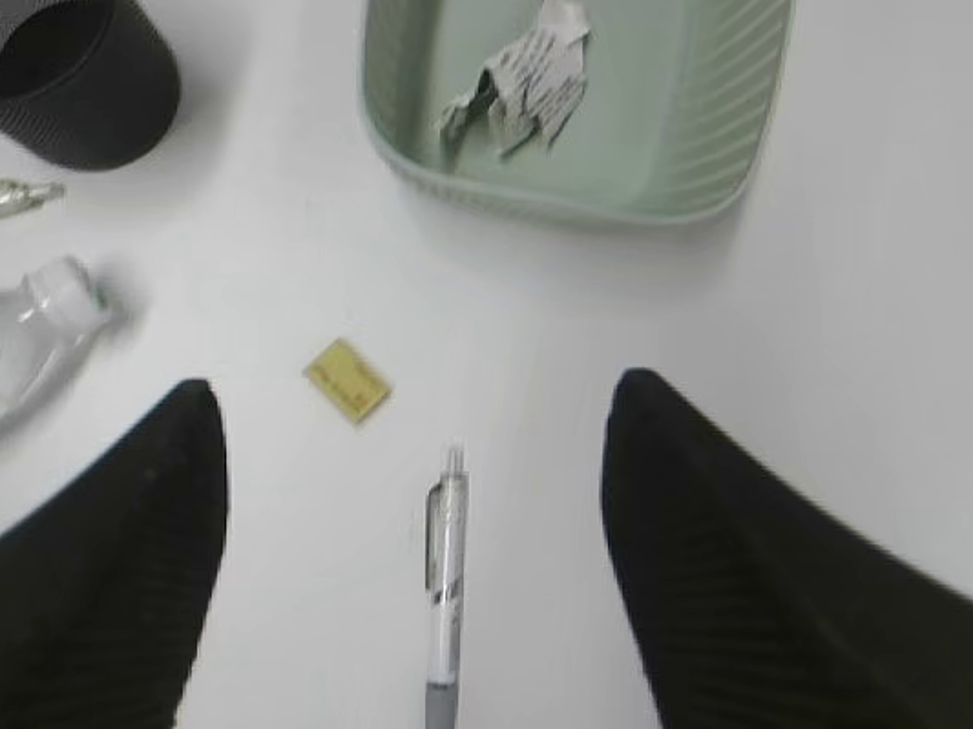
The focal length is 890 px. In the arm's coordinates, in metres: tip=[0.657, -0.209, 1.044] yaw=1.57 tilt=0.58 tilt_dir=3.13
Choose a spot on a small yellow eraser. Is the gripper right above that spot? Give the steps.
Small yellow eraser: pixel (349, 382)
Where the gripper would land: (403, 408)
Offset right in the picture ≈ -0.022 m
Offset up in the picture ≈ 0.011 m
Picture right, in the arm's axes = (cos(yaw), sin(yaw)) = (cos(1.57), sin(1.57)) = (0.001, 1.000)
Picture up, in the arm's axes = (-sin(yaw), cos(yaw)) = (-1.000, 0.001)
Move = offset right × picture right + offset up × picture up = -0.022 × (0.001, 1.000) + 0.011 × (-1.000, 0.001) = (-0.011, -0.022) m
New position = tip + move = (0.657, -0.209) + (-0.011, -0.022) = (0.646, -0.231) m
Distance to move = √((-0.011)² + (-0.022)²) = 0.025 m
Lined up (within 0.02 m)? 0.025 ≥ 0.02, so no
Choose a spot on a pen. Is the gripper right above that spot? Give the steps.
Pen: pixel (448, 499)
Where the gripper would land: (403, 408)
Offset right in the picture ≈ 0.019 m
Offset up in the picture ≈ -0.037 m
Picture right, in the arm's axes = (cos(yaw), sin(yaw)) = (cos(1.57), sin(1.57)) = (0.001, 1.000)
Picture up, in the arm's axes = (-sin(yaw), cos(yaw)) = (-1.000, 0.001)
Move = offset right × picture right + offset up × picture up = 0.019 × (0.001, 1.000) + (-0.037) × (-1.000, 0.001) = (0.037, 0.019) m
New position = tip + move = (0.657, -0.209) + (0.037, 0.019) = (0.694, -0.190) m
Distance to move = √(0.037² + 0.019²) = 0.042 m
Lined up (within 0.02 m)? 0.042 ≥ 0.02, so no
